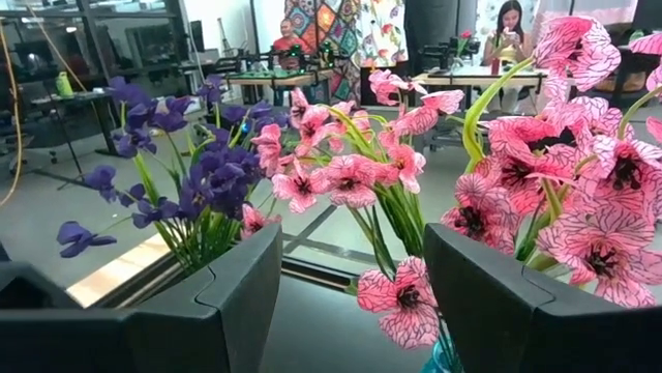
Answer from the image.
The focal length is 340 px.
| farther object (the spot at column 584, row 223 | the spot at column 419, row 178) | the spot at column 419, row 178 |
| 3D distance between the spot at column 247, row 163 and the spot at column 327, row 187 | 3.6 inches |
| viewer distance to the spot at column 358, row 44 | 202.4 inches |
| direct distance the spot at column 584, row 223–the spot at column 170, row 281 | 24.4 inches |
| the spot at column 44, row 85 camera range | 141.3 inches |
